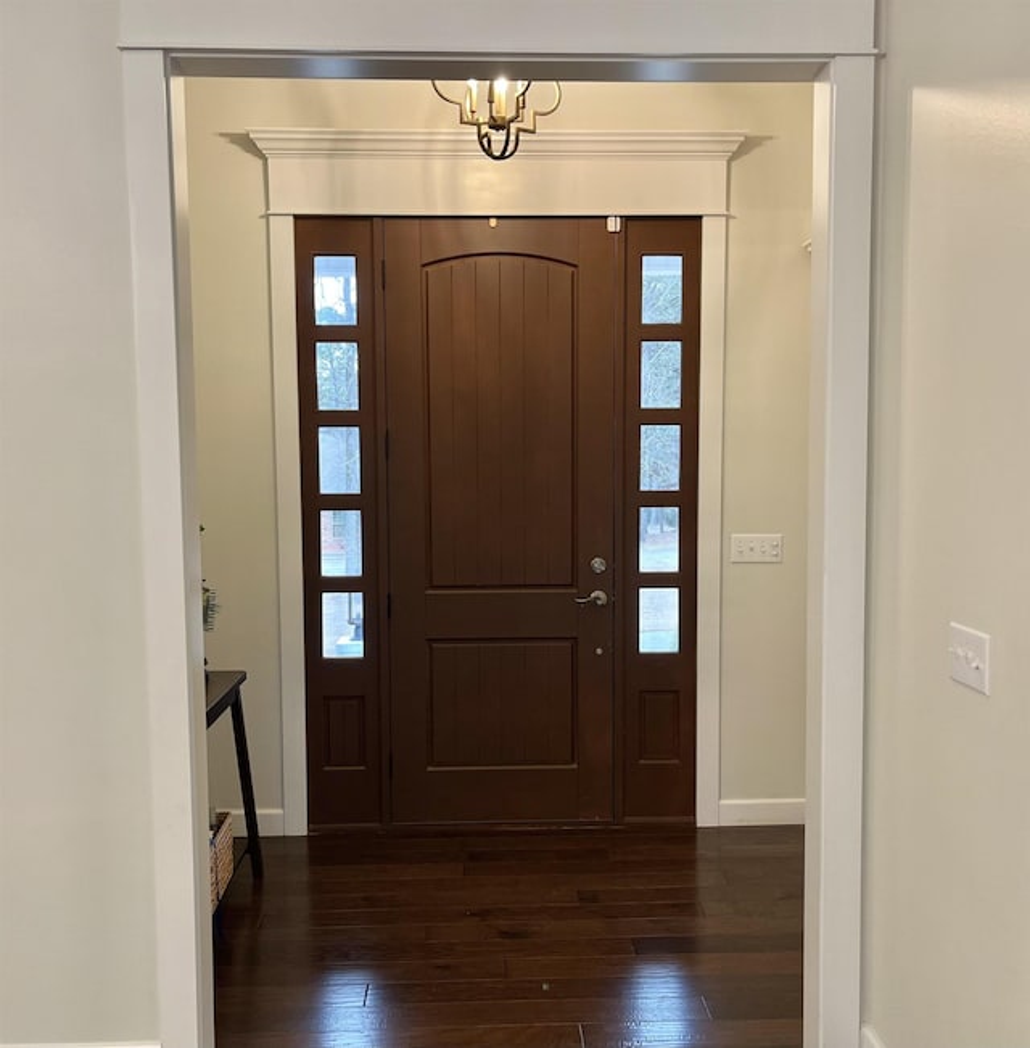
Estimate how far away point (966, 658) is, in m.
1.495
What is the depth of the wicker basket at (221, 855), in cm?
266.8
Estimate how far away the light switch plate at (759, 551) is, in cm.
327.0
